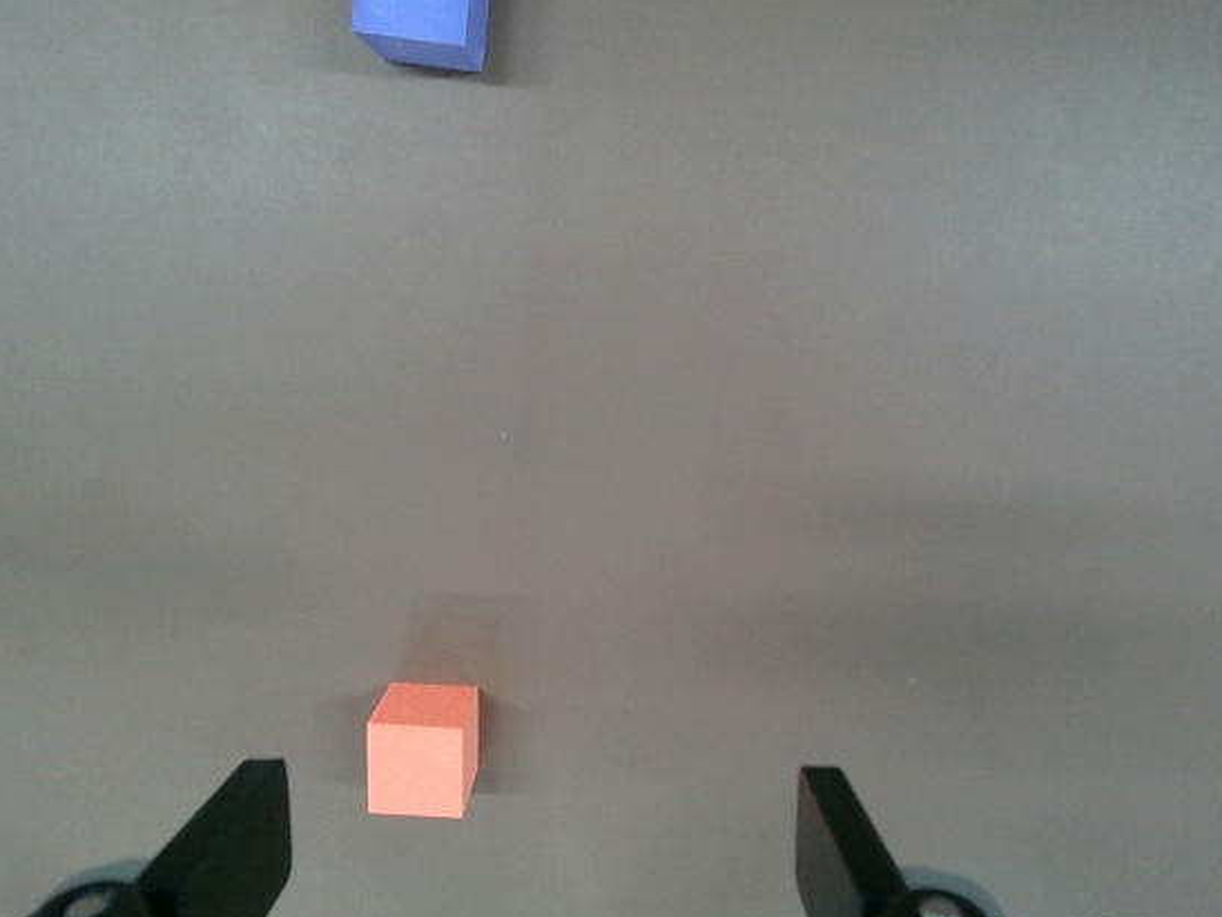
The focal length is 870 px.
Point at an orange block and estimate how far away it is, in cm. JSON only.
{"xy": [420, 741], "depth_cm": 53.0}
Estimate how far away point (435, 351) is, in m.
0.538
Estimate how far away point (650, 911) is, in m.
0.623
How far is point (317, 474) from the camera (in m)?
0.555
